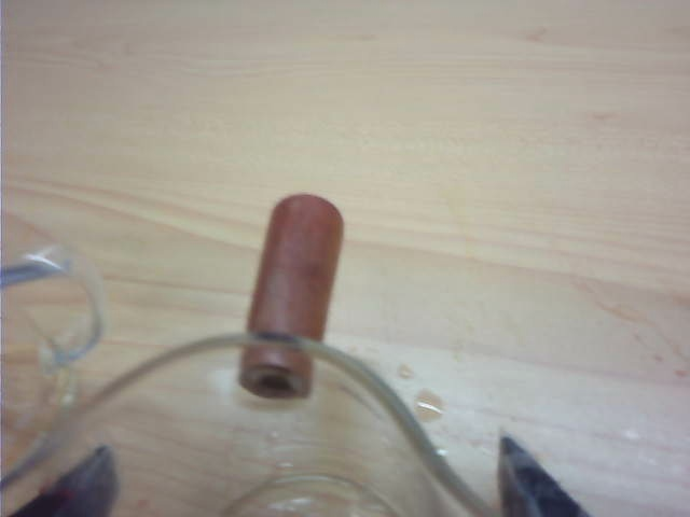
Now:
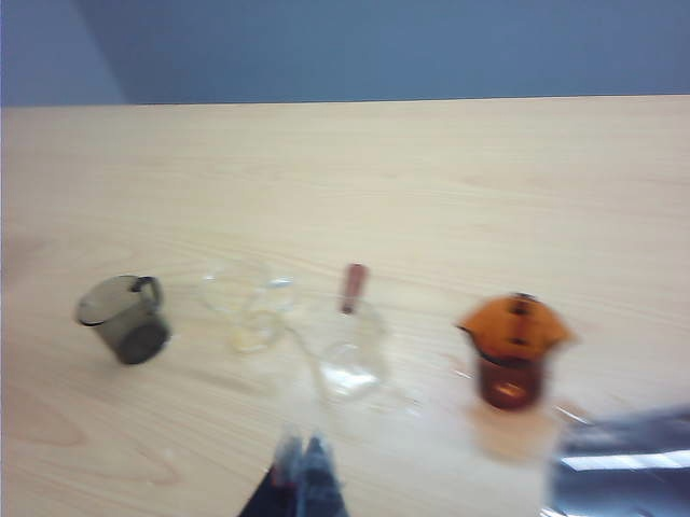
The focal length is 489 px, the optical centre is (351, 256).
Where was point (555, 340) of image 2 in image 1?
out of view
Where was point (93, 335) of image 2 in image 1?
out of view
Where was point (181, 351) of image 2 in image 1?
out of view
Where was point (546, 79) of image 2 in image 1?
out of view
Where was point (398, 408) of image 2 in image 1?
out of view
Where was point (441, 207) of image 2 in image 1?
[491, 83]
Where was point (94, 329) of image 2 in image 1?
out of view
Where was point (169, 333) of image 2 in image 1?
out of view
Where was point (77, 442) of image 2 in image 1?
out of view
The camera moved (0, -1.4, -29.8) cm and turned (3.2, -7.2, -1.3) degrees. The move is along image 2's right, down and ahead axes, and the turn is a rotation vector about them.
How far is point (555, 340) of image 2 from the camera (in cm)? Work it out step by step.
In image 1: out of view, so can't triangulate
Estimated depth ≈ 31.2 cm
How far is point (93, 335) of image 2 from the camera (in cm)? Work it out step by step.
In image 1: out of view, so can't triangulate
Estimated depth ≈ 48.6 cm
